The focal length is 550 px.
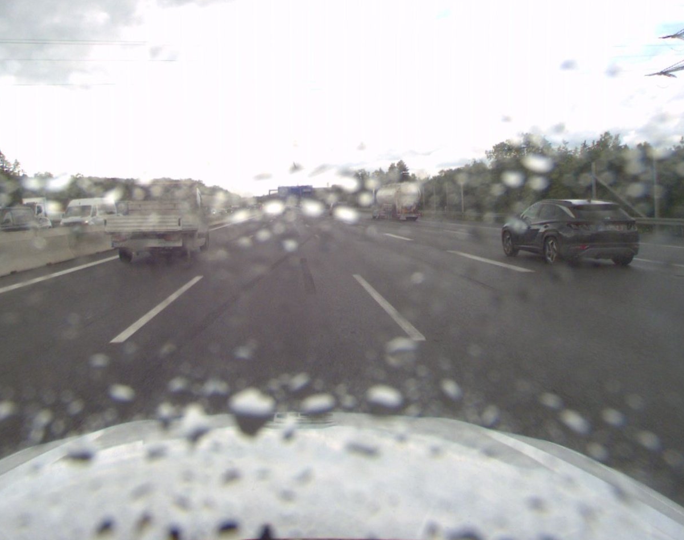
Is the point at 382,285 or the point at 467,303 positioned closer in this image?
the point at 467,303

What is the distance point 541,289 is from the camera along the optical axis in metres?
10.2

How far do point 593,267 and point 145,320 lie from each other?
9.54 meters

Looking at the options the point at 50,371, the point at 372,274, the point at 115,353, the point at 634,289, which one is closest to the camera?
the point at 50,371

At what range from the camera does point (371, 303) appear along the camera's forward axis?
8866 mm

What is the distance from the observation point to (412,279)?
11.6m

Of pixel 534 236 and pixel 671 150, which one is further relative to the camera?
pixel 671 150

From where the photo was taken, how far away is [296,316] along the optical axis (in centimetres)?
789

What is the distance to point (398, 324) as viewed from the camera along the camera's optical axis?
7485mm

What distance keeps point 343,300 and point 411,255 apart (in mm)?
8375

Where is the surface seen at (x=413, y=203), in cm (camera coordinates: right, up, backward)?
(644, 636, -5331)

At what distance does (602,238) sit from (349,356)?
855cm

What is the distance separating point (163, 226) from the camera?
1242cm

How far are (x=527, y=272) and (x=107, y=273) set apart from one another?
31.7ft

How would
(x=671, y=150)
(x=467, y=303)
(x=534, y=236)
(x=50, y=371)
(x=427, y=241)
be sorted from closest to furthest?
(x=50, y=371), (x=467, y=303), (x=534, y=236), (x=427, y=241), (x=671, y=150)

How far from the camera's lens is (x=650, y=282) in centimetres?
1096

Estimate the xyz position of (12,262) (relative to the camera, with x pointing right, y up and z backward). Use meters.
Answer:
(-8.32, 0.18, -13.09)

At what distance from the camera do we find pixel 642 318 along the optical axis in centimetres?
783

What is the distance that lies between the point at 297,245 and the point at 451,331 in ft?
49.7

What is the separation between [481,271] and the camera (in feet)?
42.4

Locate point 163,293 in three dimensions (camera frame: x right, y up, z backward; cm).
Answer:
(-330, -41, -981)

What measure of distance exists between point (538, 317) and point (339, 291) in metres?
3.51
